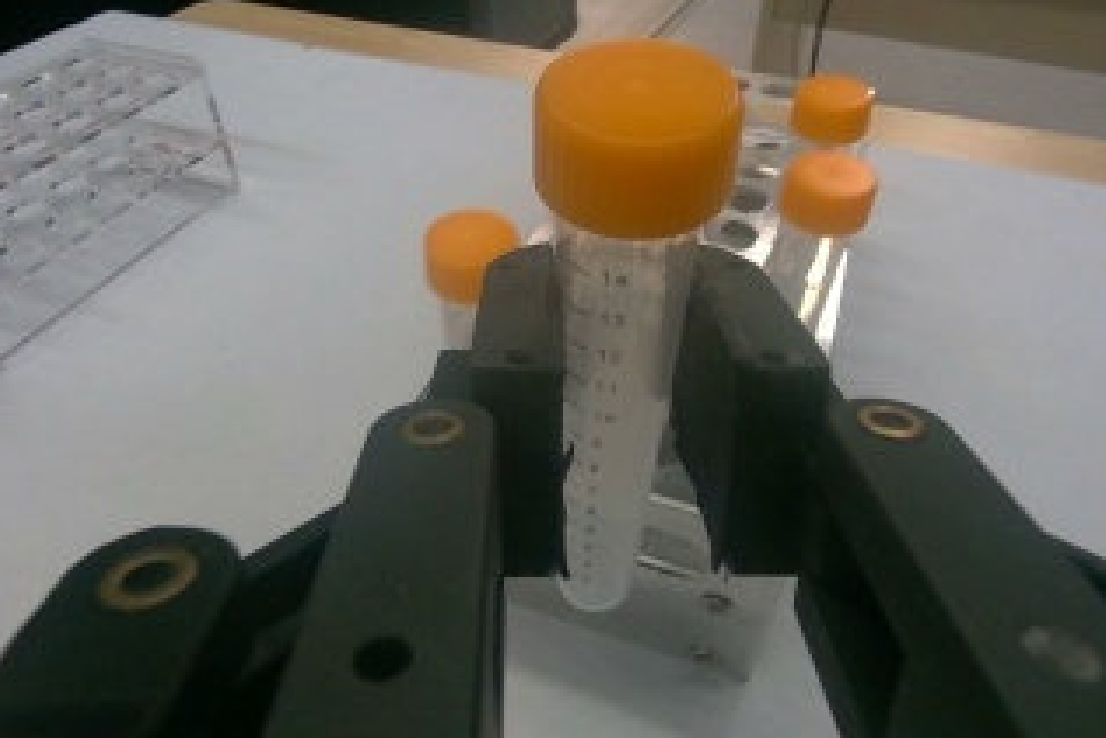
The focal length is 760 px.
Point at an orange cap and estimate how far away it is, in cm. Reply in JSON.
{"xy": [474, 236], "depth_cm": 16.3}
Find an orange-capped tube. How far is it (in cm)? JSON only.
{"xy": [638, 110], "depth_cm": 6.3}
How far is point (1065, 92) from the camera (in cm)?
200.2
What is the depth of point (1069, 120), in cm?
187.8
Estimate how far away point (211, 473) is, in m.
0.28
